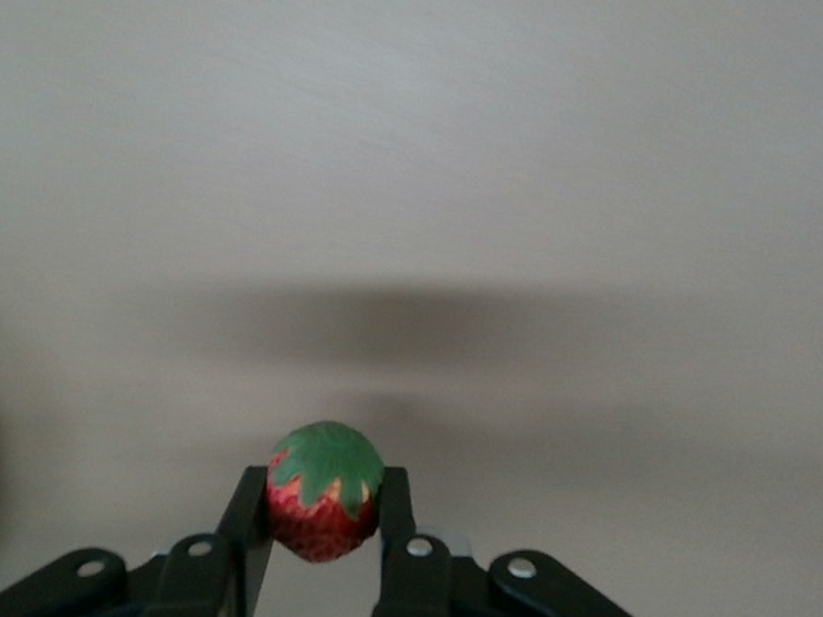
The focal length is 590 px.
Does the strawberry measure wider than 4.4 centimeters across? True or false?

false

